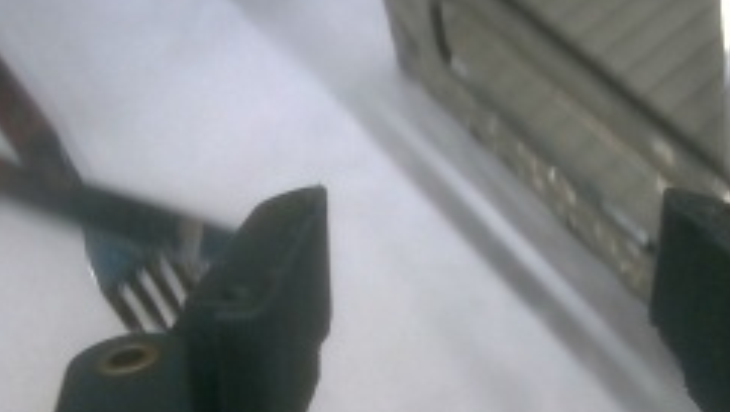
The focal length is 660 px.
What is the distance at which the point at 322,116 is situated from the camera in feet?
0.729

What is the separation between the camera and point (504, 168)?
0.199 metres

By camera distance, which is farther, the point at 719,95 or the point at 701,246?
the point at 719,95

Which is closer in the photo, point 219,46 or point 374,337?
point 374,337

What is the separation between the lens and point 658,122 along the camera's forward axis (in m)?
0.114

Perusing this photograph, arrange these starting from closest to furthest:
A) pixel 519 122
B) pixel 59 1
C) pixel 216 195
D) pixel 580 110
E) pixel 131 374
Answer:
pixel 131 374, pixel 580 110, pixel 519 122, pixel 216 195, pixel 59 1

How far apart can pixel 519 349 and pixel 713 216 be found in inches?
3.94

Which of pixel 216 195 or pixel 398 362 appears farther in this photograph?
pixel 216 195

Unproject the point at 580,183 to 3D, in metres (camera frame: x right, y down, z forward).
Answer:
(0.054, -0.006, 0.160)

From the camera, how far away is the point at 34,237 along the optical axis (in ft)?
0.726

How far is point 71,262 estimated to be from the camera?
0.705 ft

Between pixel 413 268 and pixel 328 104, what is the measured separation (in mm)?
66

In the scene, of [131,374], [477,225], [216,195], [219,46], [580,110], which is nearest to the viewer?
[131,374]

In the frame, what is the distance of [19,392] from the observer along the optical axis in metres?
0.199

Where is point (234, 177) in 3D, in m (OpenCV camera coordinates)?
(-0.041, -0.009, 0.218)

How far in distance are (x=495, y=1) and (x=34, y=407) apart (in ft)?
0.547

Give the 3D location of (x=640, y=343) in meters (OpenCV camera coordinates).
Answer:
(0.074, 0.037, 0.170)

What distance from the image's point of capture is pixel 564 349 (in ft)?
0.569

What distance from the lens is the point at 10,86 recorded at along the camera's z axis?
0.242m

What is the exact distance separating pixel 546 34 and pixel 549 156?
4.5 centimetres

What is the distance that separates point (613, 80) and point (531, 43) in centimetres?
2.1

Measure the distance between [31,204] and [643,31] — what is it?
20.6cm

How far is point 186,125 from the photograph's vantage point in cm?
23.1
